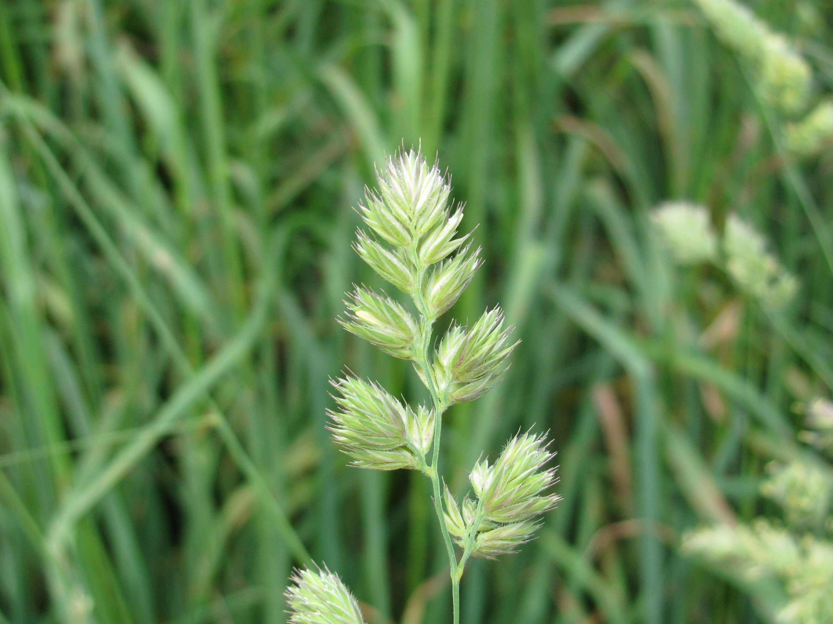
Report the longest visible dimension of the spikelet cluster near (447, 373). Measure in cm. Digits only.
Answer:
4.6
Give the depth of the spikelet cluster near (447, 373) relative to the camera. Measure in cm. Digits only.
Answer:
12.4
